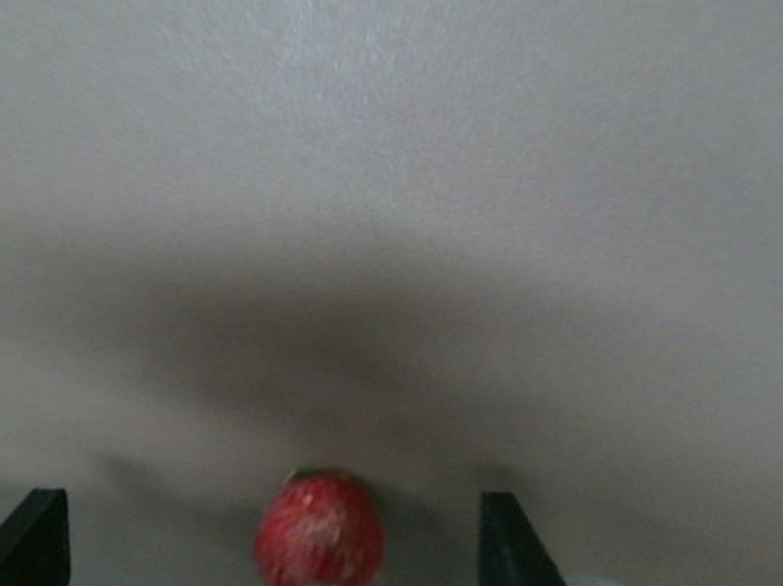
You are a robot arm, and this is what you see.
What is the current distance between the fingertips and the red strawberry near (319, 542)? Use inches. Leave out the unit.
0.5
